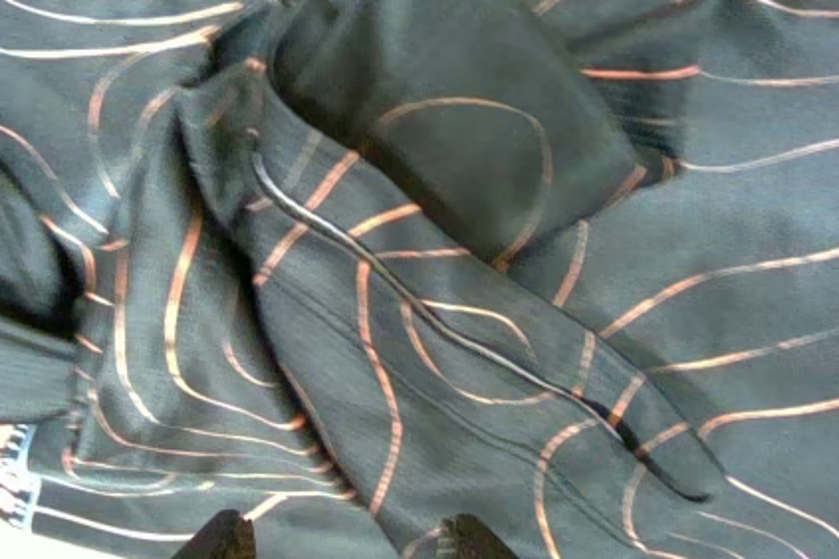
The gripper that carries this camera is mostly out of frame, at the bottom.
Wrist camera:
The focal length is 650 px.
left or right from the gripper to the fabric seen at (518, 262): Right.
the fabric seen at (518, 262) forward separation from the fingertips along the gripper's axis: 8.1 cm.
